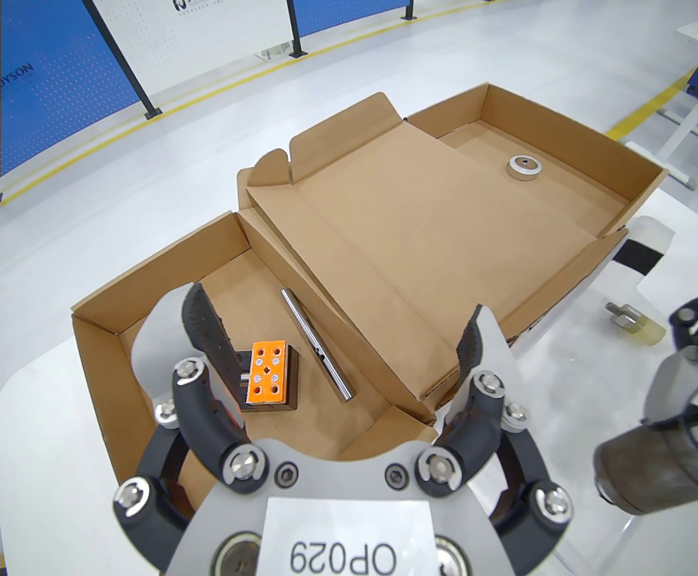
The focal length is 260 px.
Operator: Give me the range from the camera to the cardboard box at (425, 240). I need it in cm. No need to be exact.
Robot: 29
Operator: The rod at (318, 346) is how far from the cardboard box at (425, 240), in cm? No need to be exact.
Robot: 16
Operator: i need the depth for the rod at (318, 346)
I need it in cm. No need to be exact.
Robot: 28
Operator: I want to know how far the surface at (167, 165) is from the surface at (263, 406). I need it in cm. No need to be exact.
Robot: 210
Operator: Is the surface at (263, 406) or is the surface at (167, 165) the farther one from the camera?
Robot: surface at (167, 165)
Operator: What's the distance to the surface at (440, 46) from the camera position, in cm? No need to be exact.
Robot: 243
